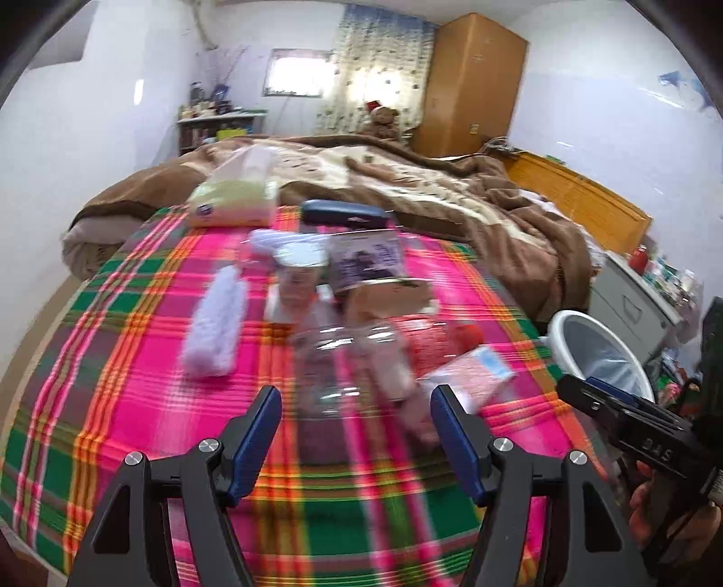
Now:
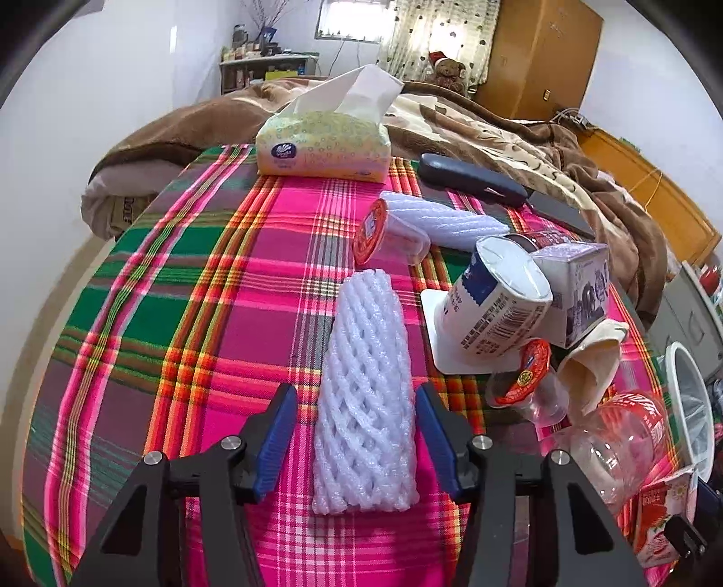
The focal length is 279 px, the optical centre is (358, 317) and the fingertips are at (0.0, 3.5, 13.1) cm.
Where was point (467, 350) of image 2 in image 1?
[284, 306]
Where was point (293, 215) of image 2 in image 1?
[208, 250]
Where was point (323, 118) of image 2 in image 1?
[228, 186]
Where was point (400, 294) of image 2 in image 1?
[256, 285]
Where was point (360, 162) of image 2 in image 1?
[253, 213]
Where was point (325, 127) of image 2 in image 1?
[229, 192]
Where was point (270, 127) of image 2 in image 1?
[197, 194]
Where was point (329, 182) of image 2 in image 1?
[236, 229]
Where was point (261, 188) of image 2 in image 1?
[191, 236]
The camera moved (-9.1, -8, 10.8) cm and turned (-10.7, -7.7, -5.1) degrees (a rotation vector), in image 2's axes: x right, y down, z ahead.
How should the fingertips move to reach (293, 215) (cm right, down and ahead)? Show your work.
Same point in image 1: (208, 250)
Lens distortion: too large to triangulate
Depth ≈ 20.9 cm
Right of the camera ≈ -5.2 cm
Down from the camera ≈ -8.2 cm
Offset = (right, down, depth) − fingertips = (-5.2, -8.2, 20.9) − (0.0, 3.5, 13.1) = (-5.2, -11.7, 7.8) cm
Would closing now pinch that exact spot? no
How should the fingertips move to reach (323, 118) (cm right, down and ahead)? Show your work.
Same point in image 1: (228, 186)
Lens distortion: too large to triangulate
Depth ≈ 22.5 cm
Right of the camera ≈ -3.5 cm
Down from the camera ≈ -20.0 cm
Offset = (right, down, depth) − fingertips = (-3.5, -20.0, 22.5) − (0.0, 3.5, 13.1) = (-3.5, -23.5, 9.4) cm
Would closing now pinch that exact spot? no
